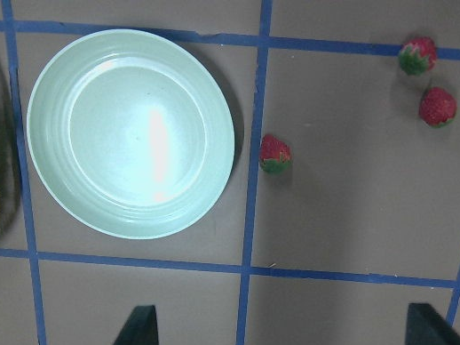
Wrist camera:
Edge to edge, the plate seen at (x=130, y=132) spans 8 inches.
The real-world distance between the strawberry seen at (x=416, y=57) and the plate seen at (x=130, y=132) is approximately 11 inches.
